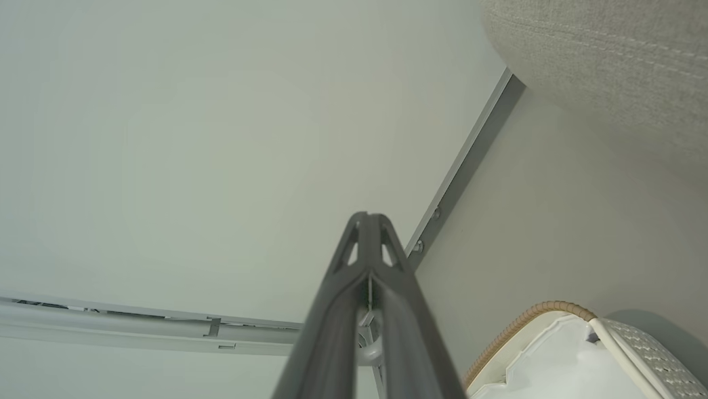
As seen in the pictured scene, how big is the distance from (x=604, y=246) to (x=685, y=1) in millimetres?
422

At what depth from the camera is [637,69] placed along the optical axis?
0.556ft

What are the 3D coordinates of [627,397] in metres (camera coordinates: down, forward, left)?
(0.217, 0.350, -0.299)

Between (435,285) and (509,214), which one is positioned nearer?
(509,214)

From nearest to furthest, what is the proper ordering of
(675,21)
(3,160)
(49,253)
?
(675,21), (3,160), (49,253)

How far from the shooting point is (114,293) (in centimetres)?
77.9

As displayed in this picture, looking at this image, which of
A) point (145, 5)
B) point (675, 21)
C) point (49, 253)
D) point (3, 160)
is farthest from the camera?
point (49, 253)

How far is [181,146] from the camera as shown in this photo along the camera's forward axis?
61.1cm

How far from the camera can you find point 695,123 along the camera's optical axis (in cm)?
15.2

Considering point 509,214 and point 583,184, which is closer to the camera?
point 583,184

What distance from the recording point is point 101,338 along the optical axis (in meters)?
0.677

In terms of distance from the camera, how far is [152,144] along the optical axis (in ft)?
1.964

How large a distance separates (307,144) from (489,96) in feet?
1.214

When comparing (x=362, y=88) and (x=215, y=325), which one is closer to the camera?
(x=362, y=88)

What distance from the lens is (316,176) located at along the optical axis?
2.270 feet

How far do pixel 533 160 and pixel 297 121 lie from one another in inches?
17.67

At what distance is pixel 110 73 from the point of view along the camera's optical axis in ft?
1.718

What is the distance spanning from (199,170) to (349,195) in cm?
30.5

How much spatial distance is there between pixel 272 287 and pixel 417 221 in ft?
1.321

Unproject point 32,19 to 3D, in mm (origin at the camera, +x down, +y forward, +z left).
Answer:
(-263, 461, 470)

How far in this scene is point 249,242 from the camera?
759mm

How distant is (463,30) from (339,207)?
0.421 m

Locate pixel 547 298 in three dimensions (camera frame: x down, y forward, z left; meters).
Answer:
(0.161, 0.533, -0.313)
